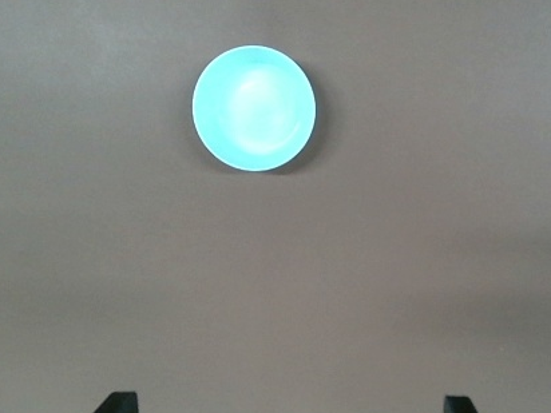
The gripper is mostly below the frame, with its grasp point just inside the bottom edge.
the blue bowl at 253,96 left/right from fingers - 2.5 in left
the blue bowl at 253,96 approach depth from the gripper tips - 15.3 in
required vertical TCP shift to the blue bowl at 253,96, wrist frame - 5.6 in up
